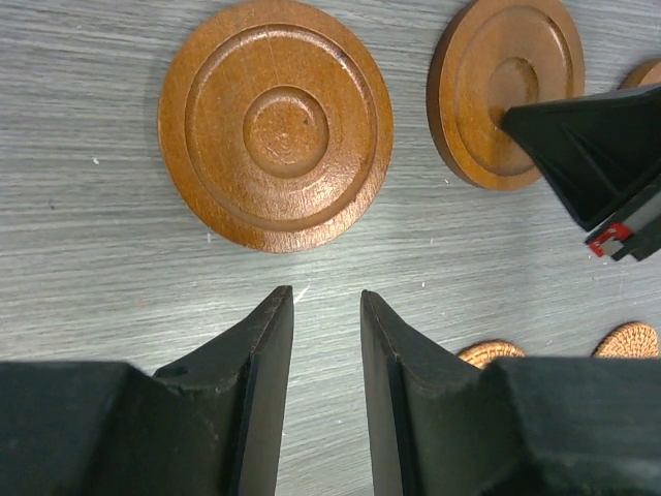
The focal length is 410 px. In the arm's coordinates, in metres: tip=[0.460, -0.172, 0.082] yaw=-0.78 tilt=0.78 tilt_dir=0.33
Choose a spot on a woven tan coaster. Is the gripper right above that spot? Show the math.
Woven tan coaster: pixel (634, 340)
Spot straight below the gripper: (276, 260)
Offset right in the image ≈ 0.318 m
Offset up in the image ≈ -0.095 m
Image right, in the arm's axes = (cos(yaw), sin(yaw)) = (cos(-0.78), sin(-0.78)) = (0.711, -0.703)
Image up, in the arm's axes = (-sin(yaw), cos(yaw)) = (0.703, 0.711)
Move = offset right × image right + offset up × image up = 0.318 × (0.711, -0.703) + (-0.095) × (0.703, 0.711) = (0.159, -0.291) m
New position = tip + move = (0.460, -0.172) + (0.159, -0.291) = (0.619, -0.463) m
Length of the move = √(0.159² + (-0.291)²) = 0.332 m
Lined up (within 0.02 m)? 0.332 ≥ 0.02, so no
